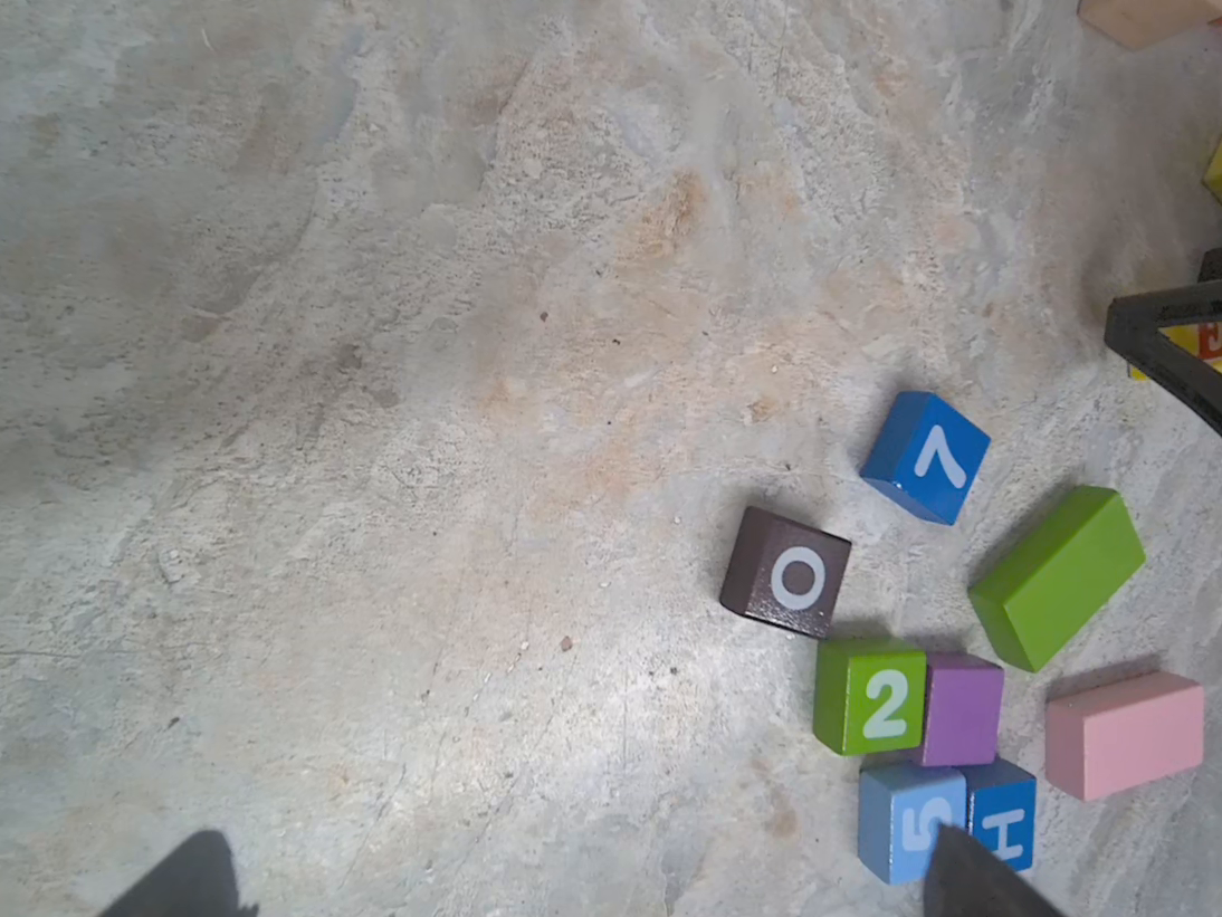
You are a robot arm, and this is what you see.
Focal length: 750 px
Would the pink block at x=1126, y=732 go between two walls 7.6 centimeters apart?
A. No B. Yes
B. Yes
